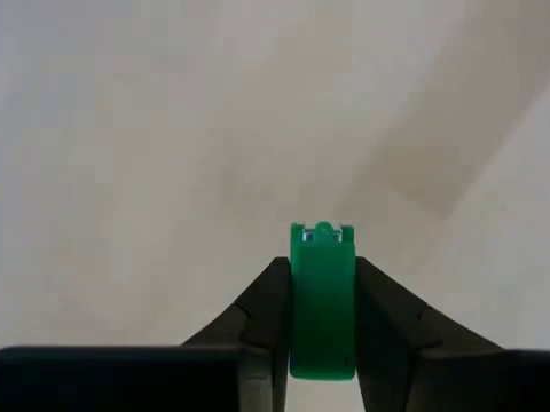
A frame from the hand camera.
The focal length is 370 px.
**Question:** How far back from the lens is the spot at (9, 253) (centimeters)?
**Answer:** Approximately 20.0 cm

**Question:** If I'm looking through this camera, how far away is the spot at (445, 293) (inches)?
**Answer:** Approximately 7.1 in

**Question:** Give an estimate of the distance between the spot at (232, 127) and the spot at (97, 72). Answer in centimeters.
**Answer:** Approximately 6.9 cm

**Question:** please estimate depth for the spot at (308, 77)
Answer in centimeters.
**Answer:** Approximately 16.8 cm

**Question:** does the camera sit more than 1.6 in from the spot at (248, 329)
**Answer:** Yes

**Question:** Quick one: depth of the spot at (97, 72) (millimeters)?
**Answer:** Approximately 177 mm

